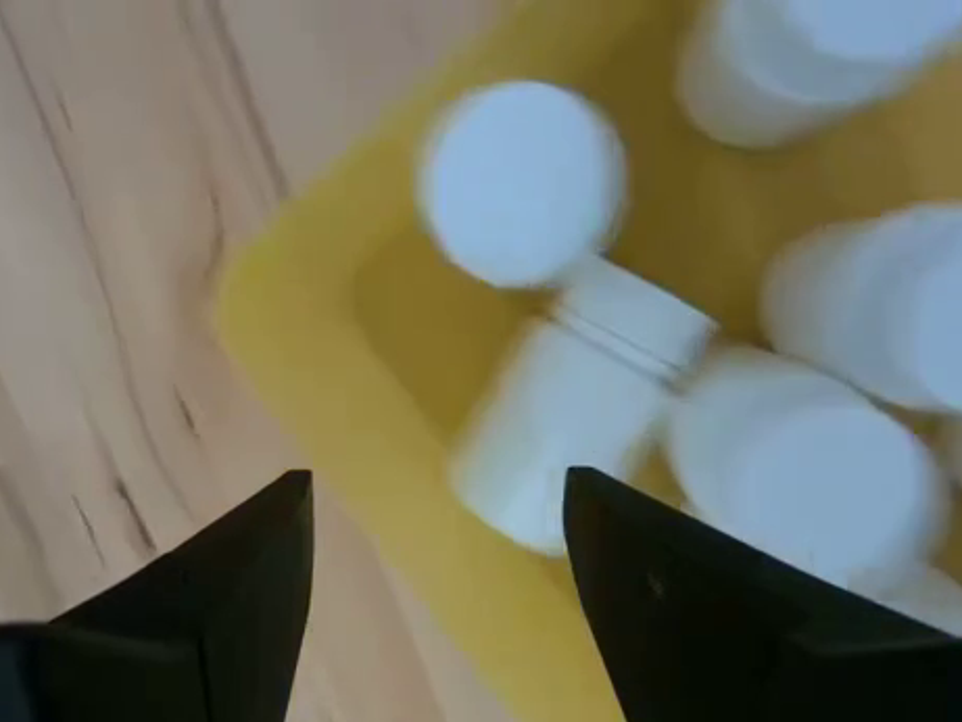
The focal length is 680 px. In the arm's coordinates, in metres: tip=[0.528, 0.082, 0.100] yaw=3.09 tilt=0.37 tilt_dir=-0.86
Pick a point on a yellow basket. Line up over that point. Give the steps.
Yellow basket: at (368, 337)
Where the gripper would land: (490, 438)
Offset right in the picture ≈ -0.041 m
Offset up in the picture ≈ 0.025 m
Picture right, in the arm's axes = (cos(yaw), sin(yaw)) = (cos(3.09), sin(3.09)) = (-0.999, 0.052)
Picture up, in the arm's axes = (-sin(yaw), cos(yaw)) = (-0.052, -0.999)
Move = offset right × picture right + offset up × picture up = -0.041 × (-0.999, 0.052) + 0.025 × (-0.052, -0.999) = (0.040, -0.027) m
New position = tip + move = (0.528, 0.082) + (0.040, -0.027) = (0.568, 0.055) m
Distance to move = √(0.040² + (-0.027)²) = 0.048 m
Lined up before moving (within 0.02 m)? 0.048 ≥ 0.02, so no
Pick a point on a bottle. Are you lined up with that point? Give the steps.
Bottle: at (572, 414)
Where the gripper would land: (490, 438)
Offset right in the picture ≈ 0.020 m
Offset up in the picture ≈ 0.007 m
Picture right, in the arm's axes = (cos(yaw), sin(yaw)) = (cos(3.09), sin(3.09)) = (-0.999, 0.052)
Picture up, in the arm's axes = (-sin(yaw), cos(yaw)) = (-0.052, -0.999)
Move = offset right × picture right + offset up × picture up = 0.020 × (-0.999, 0.052) + 0.007 × (-0.052, -0.999) = (-0.020, -0.006) m
New position = tip + move = (0.528, 0.082) + (-0.020, -0.006) = (0.508, 0.076) m
Distance to move = √((-0.020)² + (-0.006)²) = 0.021 m
Lined up (within 0.02 m)? 0.021 ≥ 0.02, so no
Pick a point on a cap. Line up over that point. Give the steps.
Cap: at (520, 190)
Where the gripper would land: (490, 438)
Offset right in the picture ≈ 0.009 m
Offset up in the picture ≈ 0.053 m
Picture right, in the arm's axes = (cos(yaw), sin(yaw)) = (cos(3.09), sin(3.09)) = (-0.999, 0.052)
Picture up, in the arm's axes = (-sin(yaw), cos(yaw)) = (-0.052, -0.999)
Move = offset right × picture right + offset up × picture up = 0.009 × (-0.999, 0.052) + 0.053 × (-0.052, -0.999) = (-0.012, -0.052) m
New position = tip + move = (0.528, 0.082) + (-0.012, -0.052) = (0.516, 0.030) m
Distance to move = √((-0.012)² + (-0.052)²) = 0.053 m
Lined up before moving (within 0.02 m)? 0.053 ≥ 0.02, so no
